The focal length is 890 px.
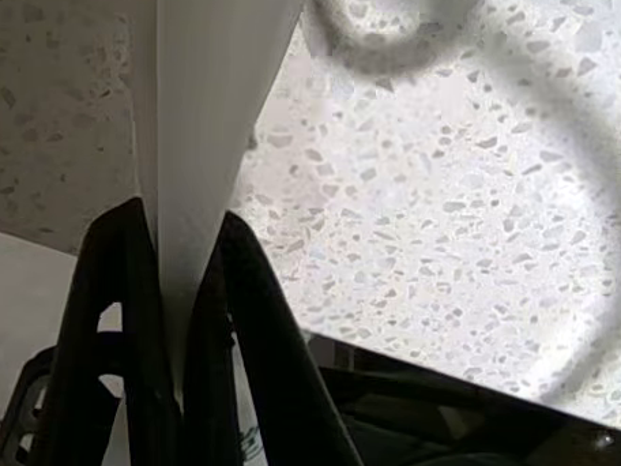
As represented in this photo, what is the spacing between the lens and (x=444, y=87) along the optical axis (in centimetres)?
21.3

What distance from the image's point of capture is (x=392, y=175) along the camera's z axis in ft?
0.762

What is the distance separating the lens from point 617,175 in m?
0.234

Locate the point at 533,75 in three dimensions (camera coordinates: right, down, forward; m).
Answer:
(0.046, -0.034, 0.212)

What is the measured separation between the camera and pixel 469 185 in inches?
9.29

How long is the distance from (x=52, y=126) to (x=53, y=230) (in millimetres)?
38

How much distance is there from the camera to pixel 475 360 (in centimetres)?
28.7

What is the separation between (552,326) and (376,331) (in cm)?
4.8

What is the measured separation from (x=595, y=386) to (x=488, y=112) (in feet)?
0.383

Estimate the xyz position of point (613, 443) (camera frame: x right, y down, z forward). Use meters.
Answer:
(0.155, 0.113, 0.515)

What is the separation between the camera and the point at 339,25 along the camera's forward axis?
0.200 m

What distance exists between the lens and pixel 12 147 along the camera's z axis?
21.9cm

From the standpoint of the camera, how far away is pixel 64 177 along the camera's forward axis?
8.95 inches

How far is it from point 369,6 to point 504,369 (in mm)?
138

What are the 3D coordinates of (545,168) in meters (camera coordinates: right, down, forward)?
(0.054, -0.015, 0.232)

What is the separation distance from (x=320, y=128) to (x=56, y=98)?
0.064 meters

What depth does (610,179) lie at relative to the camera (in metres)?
0.235

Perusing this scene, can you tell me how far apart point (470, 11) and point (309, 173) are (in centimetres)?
5.5
